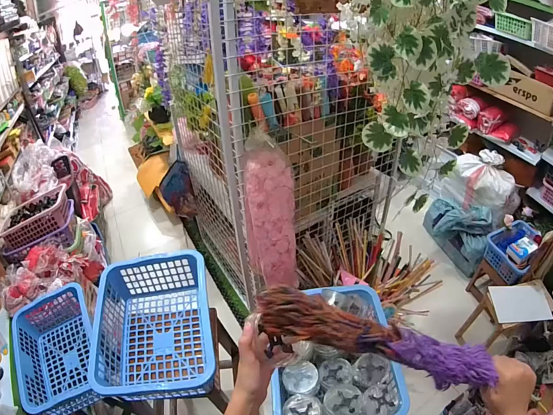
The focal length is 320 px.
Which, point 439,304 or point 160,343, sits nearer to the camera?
point 160,343

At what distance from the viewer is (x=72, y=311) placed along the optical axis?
3.121 ft

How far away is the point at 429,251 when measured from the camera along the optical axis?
2042mm

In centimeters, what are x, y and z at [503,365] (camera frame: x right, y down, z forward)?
(31.7, 21.6, 32.1)

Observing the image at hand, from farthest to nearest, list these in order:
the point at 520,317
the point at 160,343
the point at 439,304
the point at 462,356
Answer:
the point at 439,304, the point at 520,317, the point at 160,343, the point at 462,356

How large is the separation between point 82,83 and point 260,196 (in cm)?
602.8

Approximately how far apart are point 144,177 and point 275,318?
2.293 meters

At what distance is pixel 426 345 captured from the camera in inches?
13.69

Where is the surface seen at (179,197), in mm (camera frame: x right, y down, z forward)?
(-549, -60, 1757)

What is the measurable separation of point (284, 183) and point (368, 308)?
17.07 inches

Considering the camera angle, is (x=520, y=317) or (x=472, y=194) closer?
(x=520, y=317)

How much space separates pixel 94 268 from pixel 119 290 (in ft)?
2.935

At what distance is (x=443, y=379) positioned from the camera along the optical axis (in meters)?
0.328

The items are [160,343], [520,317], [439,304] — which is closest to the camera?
[160,343]

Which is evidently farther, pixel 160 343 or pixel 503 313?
pixel 503 313

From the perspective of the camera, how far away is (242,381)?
0.371 meters

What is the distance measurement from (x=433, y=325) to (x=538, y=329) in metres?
0.785

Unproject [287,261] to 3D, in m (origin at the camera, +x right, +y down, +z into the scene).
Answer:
(0.037, 0.181, 1.061)

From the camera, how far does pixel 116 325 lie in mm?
778

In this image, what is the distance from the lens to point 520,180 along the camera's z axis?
5.984 ft

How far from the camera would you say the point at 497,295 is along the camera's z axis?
121.2cm

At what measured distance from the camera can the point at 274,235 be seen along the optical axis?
98.7 cm

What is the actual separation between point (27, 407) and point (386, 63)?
4.114ft
